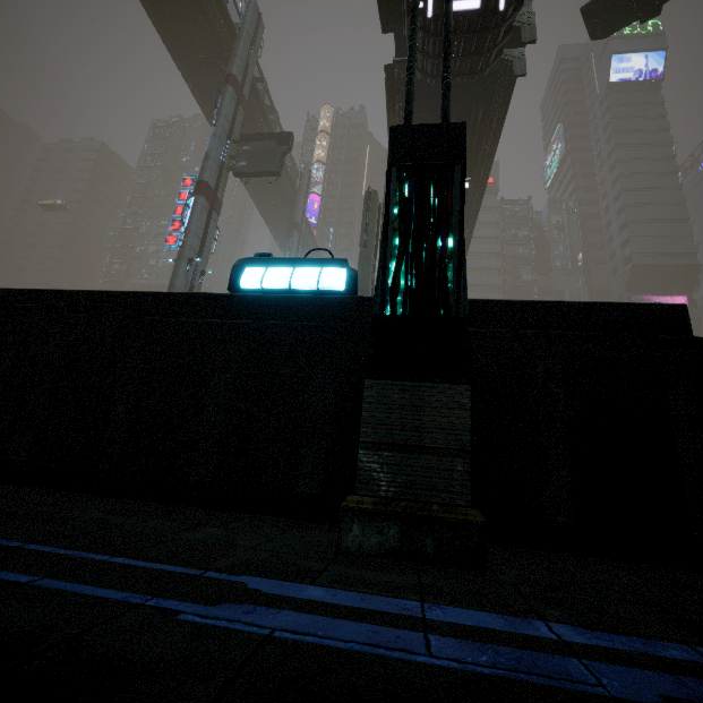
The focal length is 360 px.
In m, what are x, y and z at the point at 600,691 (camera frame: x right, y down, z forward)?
(0.58, 0.80, 0.84)

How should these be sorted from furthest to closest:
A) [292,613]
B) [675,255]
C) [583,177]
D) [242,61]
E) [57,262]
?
[57,262]
[583,177]
[675,255]
[242,61]
[292,613]

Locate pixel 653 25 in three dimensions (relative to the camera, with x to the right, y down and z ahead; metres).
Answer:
(53.31, -57.53, 63.93)

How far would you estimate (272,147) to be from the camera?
78.8 ft

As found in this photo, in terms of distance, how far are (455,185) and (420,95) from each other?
17527mm

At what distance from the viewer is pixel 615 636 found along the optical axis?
3.84ft

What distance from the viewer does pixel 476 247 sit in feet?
198

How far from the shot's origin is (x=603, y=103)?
213 ft

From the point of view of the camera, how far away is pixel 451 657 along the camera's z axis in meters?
0.94

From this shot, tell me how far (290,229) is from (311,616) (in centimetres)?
4005

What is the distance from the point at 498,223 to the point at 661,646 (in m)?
69.1

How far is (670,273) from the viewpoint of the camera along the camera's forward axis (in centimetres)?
5369

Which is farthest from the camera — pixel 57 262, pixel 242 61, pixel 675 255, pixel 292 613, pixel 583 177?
pixel 57 262

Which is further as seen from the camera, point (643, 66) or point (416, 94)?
point (643, 66)

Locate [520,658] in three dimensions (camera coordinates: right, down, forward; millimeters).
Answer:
(452, 822, 966)

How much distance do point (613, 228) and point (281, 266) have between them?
243 feet

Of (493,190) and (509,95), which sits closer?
(509,95)

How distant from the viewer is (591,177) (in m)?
67.0

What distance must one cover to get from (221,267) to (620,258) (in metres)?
71.7

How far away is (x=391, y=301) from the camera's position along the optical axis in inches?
111

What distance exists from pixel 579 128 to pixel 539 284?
3671 centimetres

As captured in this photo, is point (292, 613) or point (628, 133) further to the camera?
point (628, 133)

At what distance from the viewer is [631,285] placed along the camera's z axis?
55418mm
